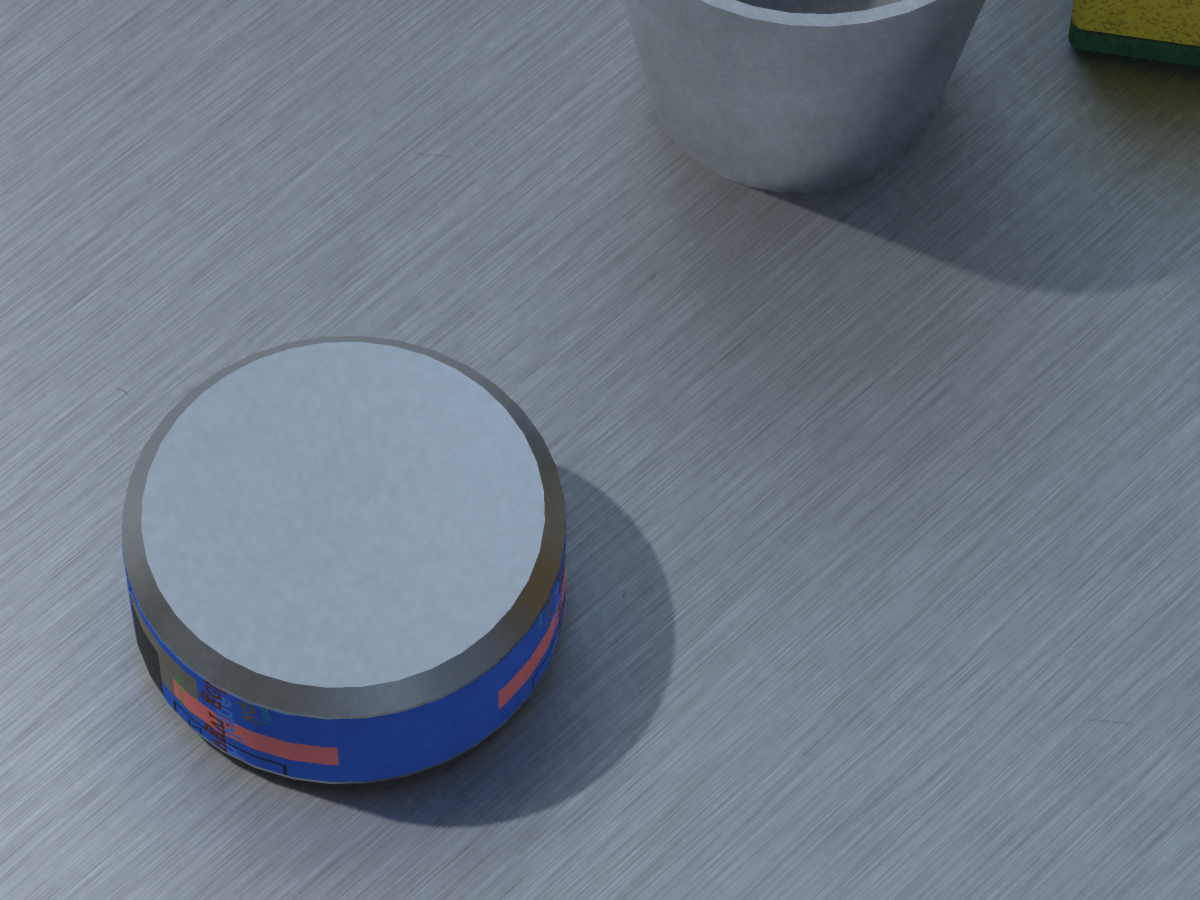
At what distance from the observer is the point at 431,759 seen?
887mm

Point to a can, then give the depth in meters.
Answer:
(345,559), 0.878 meters

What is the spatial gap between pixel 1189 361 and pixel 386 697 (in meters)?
0.191

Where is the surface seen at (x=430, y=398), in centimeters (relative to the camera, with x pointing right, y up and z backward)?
(-3.3, 1.0, -89.7)

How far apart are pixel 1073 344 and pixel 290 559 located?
0.175m

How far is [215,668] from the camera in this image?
2.846ft

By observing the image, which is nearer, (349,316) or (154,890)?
(154,890)

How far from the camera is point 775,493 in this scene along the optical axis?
0.928 m

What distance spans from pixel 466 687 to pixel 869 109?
15.3 cm

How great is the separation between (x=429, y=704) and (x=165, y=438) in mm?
76

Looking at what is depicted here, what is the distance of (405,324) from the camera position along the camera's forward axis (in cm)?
94.8

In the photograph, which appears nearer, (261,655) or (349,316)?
(261,655)

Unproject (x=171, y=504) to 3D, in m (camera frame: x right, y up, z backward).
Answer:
(-0.082, -0.010, -0.884)

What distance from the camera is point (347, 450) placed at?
0.891 metres

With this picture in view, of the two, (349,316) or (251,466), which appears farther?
(349,316)

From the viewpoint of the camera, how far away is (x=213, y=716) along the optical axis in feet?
2.888

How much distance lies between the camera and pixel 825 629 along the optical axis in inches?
35.88

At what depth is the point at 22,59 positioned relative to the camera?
3.221 feet
